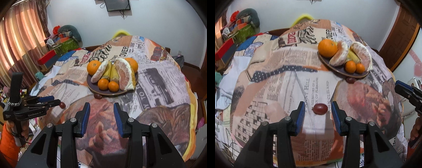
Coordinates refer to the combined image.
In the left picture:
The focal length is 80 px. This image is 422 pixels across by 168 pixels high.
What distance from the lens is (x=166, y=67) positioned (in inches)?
11.07

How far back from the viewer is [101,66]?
0.260 m

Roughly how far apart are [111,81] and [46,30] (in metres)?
2.200

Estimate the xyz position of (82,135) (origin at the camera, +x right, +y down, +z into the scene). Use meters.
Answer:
(-0.017, 0.047, 0.064)

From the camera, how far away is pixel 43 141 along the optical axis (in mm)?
44

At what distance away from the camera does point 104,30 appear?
4.141 ft

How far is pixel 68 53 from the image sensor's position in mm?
1013

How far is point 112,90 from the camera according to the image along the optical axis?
236mm

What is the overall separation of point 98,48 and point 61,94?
57.3 cm

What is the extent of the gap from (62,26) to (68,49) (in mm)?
594

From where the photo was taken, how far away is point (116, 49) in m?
0.518

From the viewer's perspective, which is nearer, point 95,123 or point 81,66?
point 95,123

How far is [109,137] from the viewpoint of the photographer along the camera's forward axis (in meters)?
0.151

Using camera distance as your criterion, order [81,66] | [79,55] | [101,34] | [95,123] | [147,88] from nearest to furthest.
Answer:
[95,123]
[147,88]
[81,66]
[79,55]
[101,34]

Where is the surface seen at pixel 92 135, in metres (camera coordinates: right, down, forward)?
(-0.020, 0.117, 0.160)

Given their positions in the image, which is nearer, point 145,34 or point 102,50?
point 102,50

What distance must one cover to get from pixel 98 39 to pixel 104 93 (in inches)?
60.72
